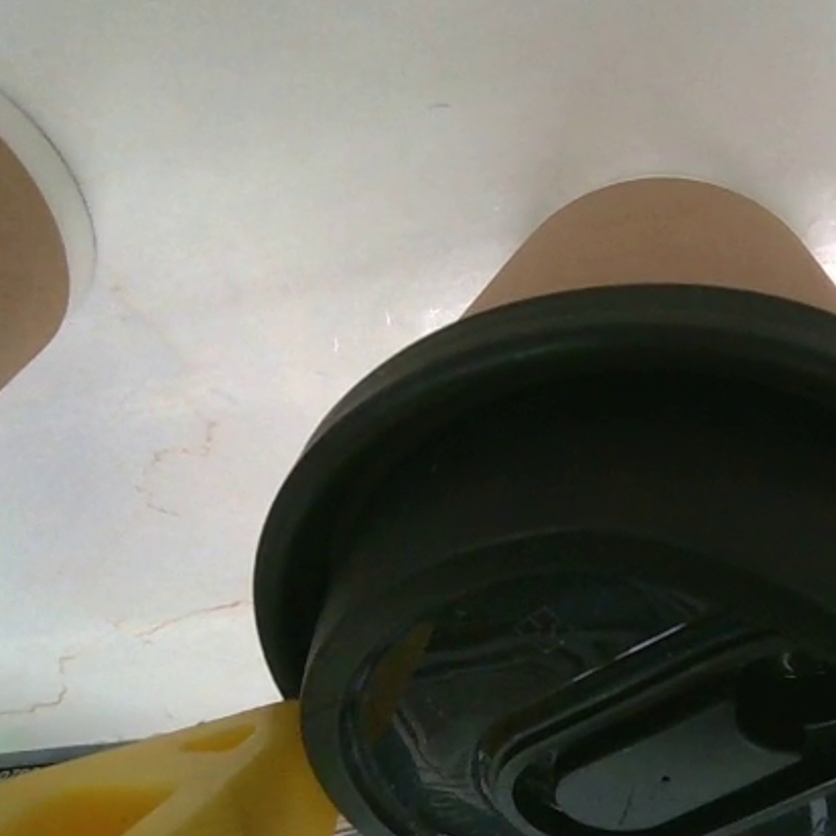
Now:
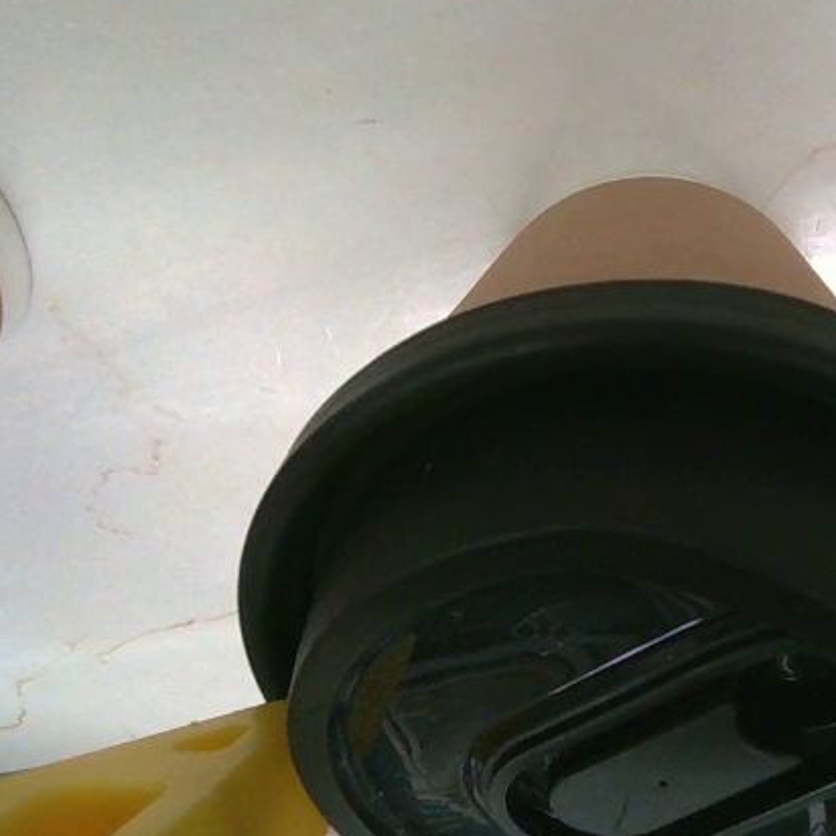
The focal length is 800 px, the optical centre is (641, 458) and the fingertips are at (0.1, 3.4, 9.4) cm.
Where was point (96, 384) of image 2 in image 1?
[154, 365]
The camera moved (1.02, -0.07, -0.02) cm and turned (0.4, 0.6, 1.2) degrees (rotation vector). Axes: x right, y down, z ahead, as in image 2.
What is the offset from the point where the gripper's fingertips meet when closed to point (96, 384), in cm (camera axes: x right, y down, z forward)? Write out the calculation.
Match in image 1: (154, 365)
Lens distortion: small
Corrected for the turn = (154, 365) rotated by (-0.4, -0.6, -1.2) degrees = (141, 380)
Parallax in x = 141 - 96 = 45 px
Pixels from centre = 141 - 641 = -500 px
Depth = (focal length × move right - pixels from centre × move ahead) / parallax = (800 × 1.02 - (-500) × (-0.02)) / 45 = (816 - 10) / 45 = 806 / 45 = 17.9 cm
Right of the camera ≈ -12.4 cm
Down from the camera ≈ -1.7 cm
Offset = (right, down, depth) - fingertips = (-12.4, -1.7, 17.9) - (0.1, 3.4, 9.4) = (-12.5, -5.1, 8.5) cm
Between the fingers? no
